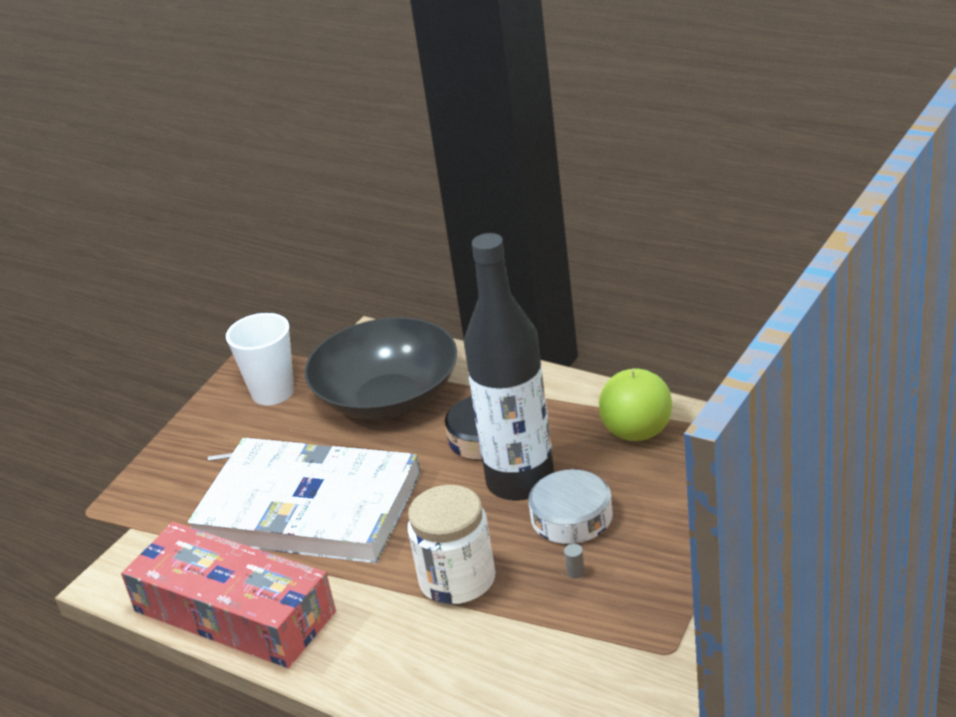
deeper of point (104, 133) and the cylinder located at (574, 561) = Point (104, 133)
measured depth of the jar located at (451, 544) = 1.38 metres
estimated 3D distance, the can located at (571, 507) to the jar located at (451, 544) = 0.15 metres
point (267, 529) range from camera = 1.52 metres
